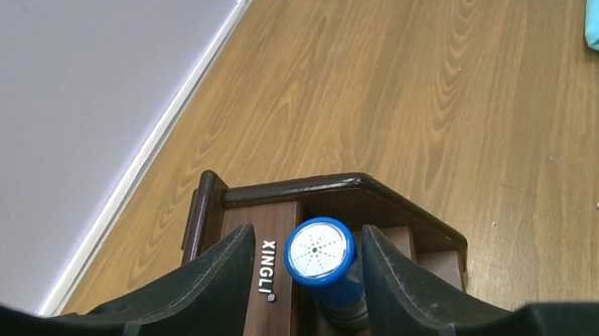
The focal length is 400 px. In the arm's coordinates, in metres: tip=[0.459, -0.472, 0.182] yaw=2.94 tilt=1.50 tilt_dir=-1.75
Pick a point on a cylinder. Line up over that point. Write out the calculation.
Cylinder: at (320, 258)
Spot straight below the gripper: (308, 235)
Error right in the image ≈ 0.005 m
Error up in the image ≈ -0.010 m
Image right, in the arm's axes = (cos(yaw), sin(yaw)) = (cos(2.94), sin(2.94)) = (-0.980, 0.200)
Image up, in the arm's axes = (-sin(yaw), cos(yaw)) = (-0.200, -0.980)
Move = error right × image right + error up × image up = 0.005 × (-0.980, 0.200) + (-0.010) × (-0.200, -0.980) = (-0.003, 0.011) m
New position = tip + move = (0.459, -0.472) + (-0.003, 0.011) = (0.456, -0.461) m
Length of the move = √((-0.003)² + 0.011²) = 0.011 m
Lined up to begin with (within 0.02 m)? 0.011 < 0.02, so yes
